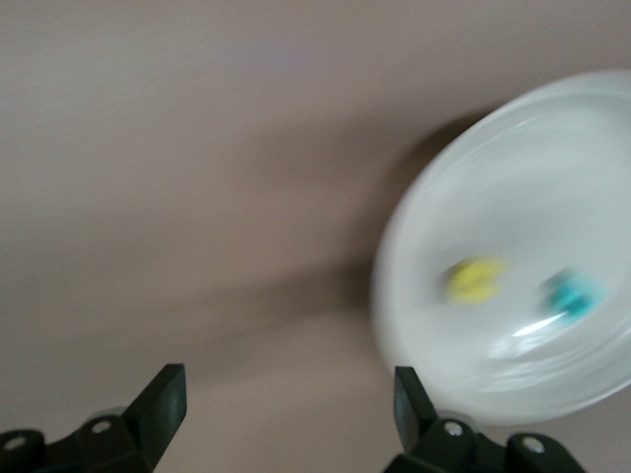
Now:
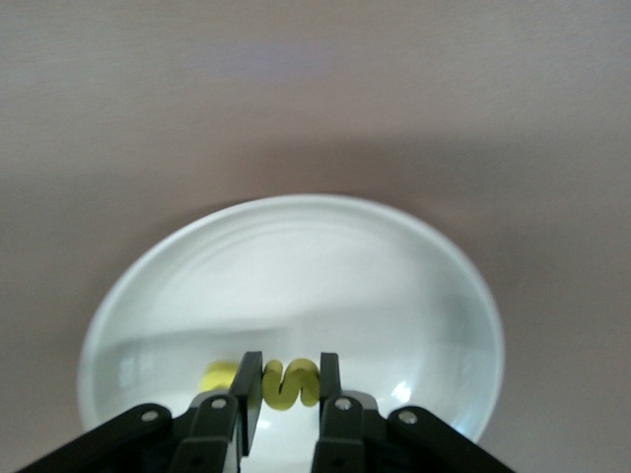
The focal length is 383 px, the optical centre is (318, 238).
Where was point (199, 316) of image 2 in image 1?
[455, 215]
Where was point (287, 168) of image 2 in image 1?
[528, 69]
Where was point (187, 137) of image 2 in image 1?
[445, 52]
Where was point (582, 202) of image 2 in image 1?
out of view
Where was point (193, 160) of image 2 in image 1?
[449, 73]
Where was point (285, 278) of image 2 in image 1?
[528, 170]
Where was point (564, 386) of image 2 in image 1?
out of view
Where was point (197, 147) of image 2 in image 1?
[453, 60]
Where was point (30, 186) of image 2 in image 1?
[315, 117]
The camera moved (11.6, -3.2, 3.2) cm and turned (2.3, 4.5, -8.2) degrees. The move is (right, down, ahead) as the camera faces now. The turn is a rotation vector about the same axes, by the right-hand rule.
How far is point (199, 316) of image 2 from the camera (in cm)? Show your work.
In image 1: (455, 215)
Lens distortion: small
With the camera's turn undone = (455, 215) rotated by (-2.3, -4.5, 8.2) degrees = (423, 248)
Parallax in x = 423 - 199 = 224 px
Pixels from centre = 423 - 318 = 105 px
Depth = (focal length * move right - pixels from centre * move ahead) / parallax = (383 * 11.6 - 105 * 3.2) / 224 = (4442.8 - 336) / 224 = 4106.8 / 224 = 18.3 cm
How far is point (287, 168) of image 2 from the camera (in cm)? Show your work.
In image 1: (528, 69)
Lens distortion: small
With the camera's turn undone = (528, 69) rotated by (-2.3, -4.5, 8.2) degrees = (507, 121)
Parallax in x = 507 - 287 = 220 px
Pixels from centre = 507 - 318 = 189 px
Depth = (focal length * move right - pixels from centre * move ahead) / parallax = (383 * 11.6 - 189 * 3.2) / 220 = (4442.8 - 604.8) / 220 = 3838 / 220 = 17.4 cm
